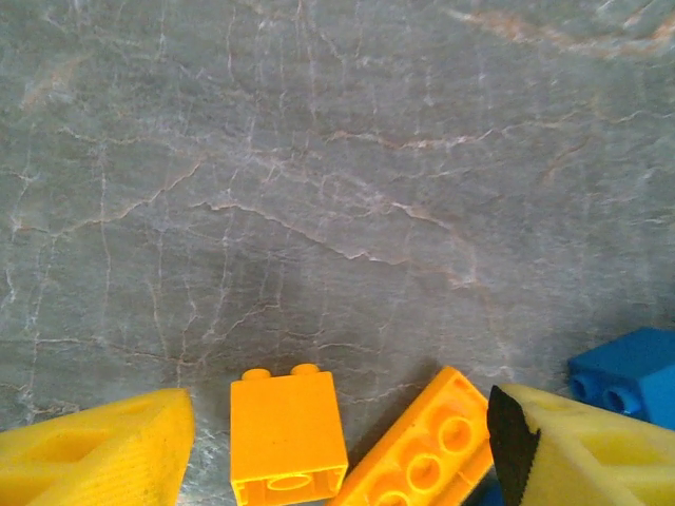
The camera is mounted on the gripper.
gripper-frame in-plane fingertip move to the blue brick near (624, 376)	4 inches to the right; 1 inch down
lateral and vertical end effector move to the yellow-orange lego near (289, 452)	1 inch to the left and 1 inch down
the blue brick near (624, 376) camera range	5 inches
